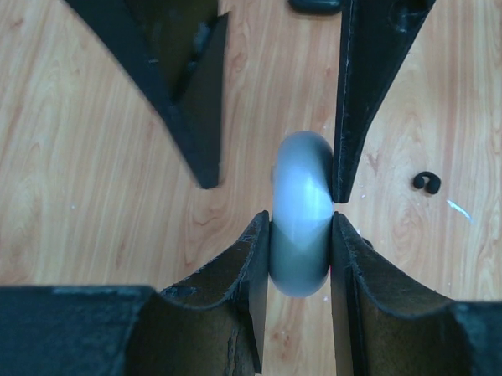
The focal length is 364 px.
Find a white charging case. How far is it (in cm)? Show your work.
Position in the image: (301, 225)
Endpoints: (299, 297), (305, 131)
Size in pixels = sqrt((305 - 299)^2 + (297 - 131)^2) = 166 px
Physical size ≈ 6.4 cm
Depth = focal length * physical size / size in pixels = 364 * 6.4 / 166 = 14.0 cm
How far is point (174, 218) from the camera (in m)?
0.36
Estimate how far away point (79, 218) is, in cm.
36.1
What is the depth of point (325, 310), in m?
0.35
